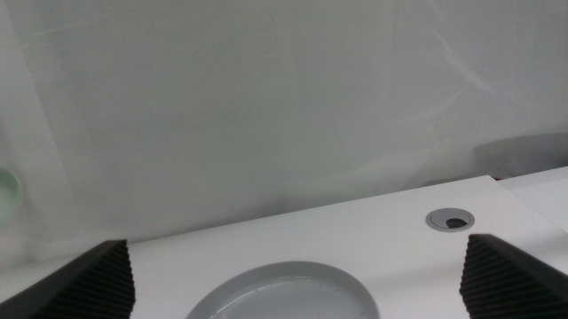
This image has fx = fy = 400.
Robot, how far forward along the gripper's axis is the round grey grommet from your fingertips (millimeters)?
357 mm
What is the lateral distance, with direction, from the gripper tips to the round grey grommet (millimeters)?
Right 200 mm
